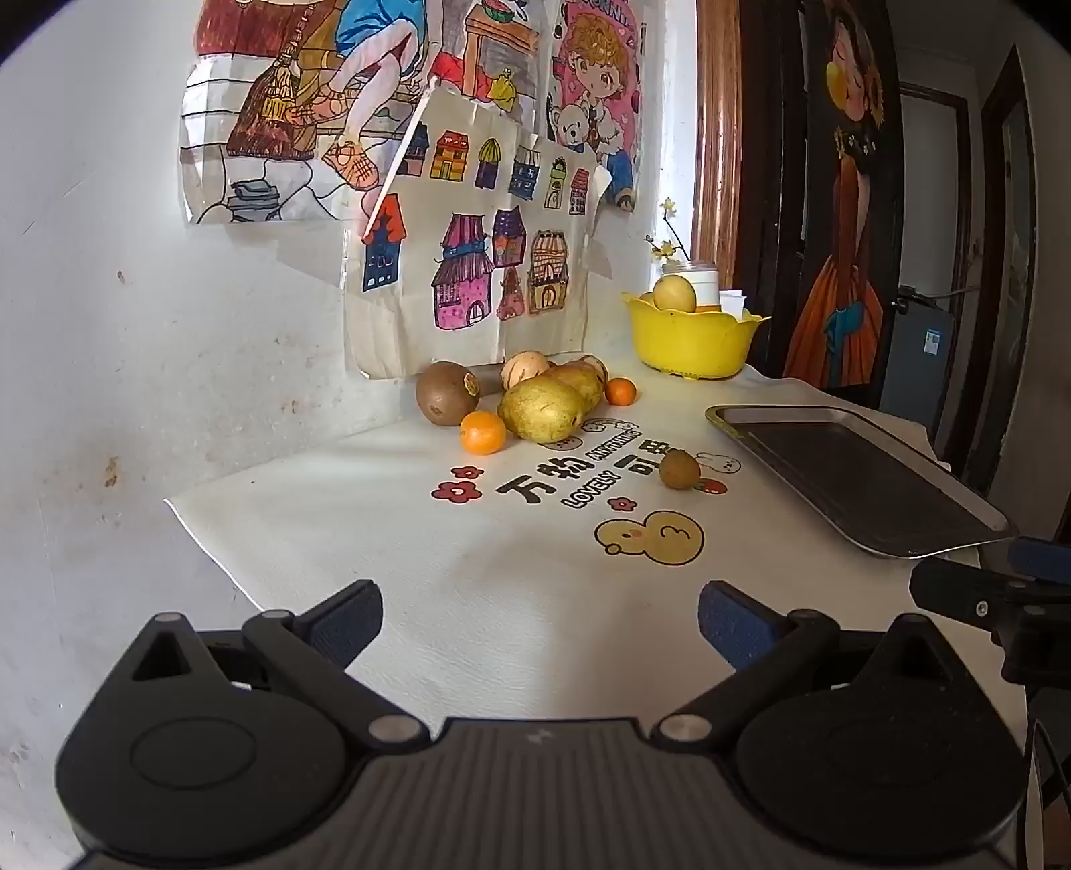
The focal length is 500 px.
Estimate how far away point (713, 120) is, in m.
0.636
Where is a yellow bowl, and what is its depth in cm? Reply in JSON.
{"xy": [675, 342], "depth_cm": 63.3}
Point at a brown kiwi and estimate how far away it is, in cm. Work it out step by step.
Pixel: (448, 391)
Opposite edges: (424, 414), (469, 371)
Apparent size = √((469 - 424)² + (414 - 371)²) = 62 px
Real size ≈ 5.4 cm
Distance = focal length · real size / apparent size = 500 · 5.4 / 62 = 43.5 cm
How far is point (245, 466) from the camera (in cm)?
31.8
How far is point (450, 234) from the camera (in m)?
0.414
